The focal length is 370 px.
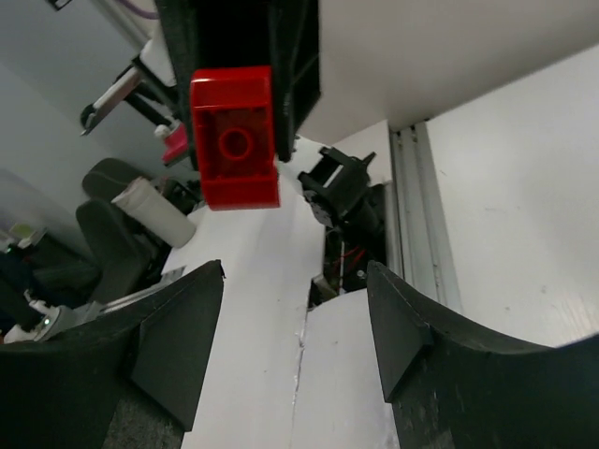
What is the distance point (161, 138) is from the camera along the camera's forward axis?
4.585 feet

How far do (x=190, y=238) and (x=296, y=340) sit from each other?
1.629ft

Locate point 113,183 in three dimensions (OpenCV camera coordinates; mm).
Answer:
(-1382, -271, 2598)

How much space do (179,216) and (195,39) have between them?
2.587 ft

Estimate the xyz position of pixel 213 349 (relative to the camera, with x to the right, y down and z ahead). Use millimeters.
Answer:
(-155, 211, 605)

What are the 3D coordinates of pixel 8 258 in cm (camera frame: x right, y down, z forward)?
(-155.7, 19.2, 189.1)

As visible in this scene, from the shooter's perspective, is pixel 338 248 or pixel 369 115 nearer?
pixel 338 248

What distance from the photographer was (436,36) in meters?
0.625

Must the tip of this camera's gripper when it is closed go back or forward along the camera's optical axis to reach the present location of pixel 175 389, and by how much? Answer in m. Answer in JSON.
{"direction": "back", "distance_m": 0.053}

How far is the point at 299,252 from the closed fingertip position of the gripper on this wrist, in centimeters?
49.4

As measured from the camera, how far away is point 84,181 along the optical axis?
2562 mm

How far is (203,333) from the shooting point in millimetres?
121

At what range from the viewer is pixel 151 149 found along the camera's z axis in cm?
262.3

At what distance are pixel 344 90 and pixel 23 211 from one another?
2.621 m

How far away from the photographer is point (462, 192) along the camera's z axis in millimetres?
519

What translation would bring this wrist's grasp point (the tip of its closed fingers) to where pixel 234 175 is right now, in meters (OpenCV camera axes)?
(-0.025, -0.039, 0.007)

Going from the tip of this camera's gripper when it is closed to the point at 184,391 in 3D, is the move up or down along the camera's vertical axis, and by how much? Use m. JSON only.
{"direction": "down", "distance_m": 0.029}

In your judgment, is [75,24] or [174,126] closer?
[174,126]

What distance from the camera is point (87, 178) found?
2.561 meters

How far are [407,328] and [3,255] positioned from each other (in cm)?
242.7

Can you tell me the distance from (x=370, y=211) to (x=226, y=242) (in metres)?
0.388

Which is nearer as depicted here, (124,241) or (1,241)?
(124,241)

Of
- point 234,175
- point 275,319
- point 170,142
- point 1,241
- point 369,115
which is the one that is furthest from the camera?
point 1,241

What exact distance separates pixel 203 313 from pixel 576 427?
0.105m

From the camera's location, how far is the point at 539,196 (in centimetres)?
44.4

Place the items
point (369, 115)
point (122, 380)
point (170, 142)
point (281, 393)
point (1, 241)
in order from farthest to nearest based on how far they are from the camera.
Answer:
point (1, 241), point (170, 142), point (369, 115), point (281, 393), point (122, 380)

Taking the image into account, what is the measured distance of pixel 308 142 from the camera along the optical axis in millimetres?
495
